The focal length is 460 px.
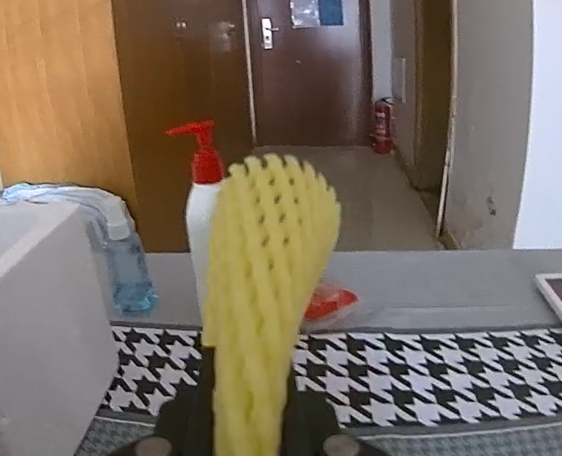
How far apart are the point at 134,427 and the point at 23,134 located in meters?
1.474

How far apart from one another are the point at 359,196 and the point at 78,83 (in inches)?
73.57

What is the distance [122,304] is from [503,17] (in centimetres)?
144.3

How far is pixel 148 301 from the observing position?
466 millimetres

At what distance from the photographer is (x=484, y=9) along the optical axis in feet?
4.600

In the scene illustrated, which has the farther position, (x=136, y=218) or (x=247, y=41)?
(x=247, y=41)

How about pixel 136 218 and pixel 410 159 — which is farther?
pixel 410 159

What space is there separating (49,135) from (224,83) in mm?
1577

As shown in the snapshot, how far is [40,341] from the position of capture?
9.83 inches

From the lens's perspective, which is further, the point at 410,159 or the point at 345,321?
the point at 410,159

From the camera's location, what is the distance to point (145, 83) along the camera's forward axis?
1.555 metres

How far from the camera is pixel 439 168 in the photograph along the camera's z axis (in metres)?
2.751

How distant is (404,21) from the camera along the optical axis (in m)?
2.806

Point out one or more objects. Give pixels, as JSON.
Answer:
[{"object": "yellow foam net", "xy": [259, 287]}]

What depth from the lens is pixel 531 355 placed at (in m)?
0.369

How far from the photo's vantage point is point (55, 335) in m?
0.270

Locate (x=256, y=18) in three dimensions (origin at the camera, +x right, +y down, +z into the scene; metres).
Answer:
(-0.175, -1.749, 3.503)

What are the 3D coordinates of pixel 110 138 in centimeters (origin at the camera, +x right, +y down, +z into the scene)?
(-56.5, -30.4, 142.1)
